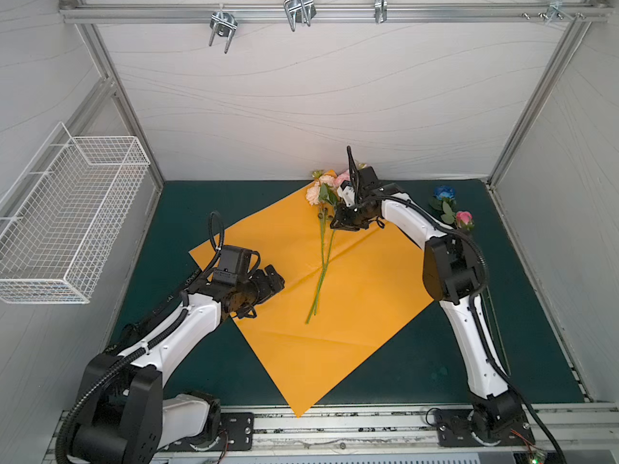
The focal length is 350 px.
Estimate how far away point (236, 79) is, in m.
0.974
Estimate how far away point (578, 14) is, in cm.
80.9
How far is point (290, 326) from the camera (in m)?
0.921
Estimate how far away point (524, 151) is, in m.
1.125
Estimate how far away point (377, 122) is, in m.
1.101
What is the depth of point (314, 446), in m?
0.743
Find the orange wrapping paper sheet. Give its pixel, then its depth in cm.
(343, 291), 103.3 cm
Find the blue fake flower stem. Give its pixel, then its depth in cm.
(443, 201), 114.7 cm
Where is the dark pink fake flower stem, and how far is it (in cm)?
(465, 219), 108.7 cm
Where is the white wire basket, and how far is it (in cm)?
(49, 237), 69.6 cm
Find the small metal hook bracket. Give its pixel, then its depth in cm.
(381, 13), 79.8 cm
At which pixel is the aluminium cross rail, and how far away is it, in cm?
(293, 11), 78.4 cm
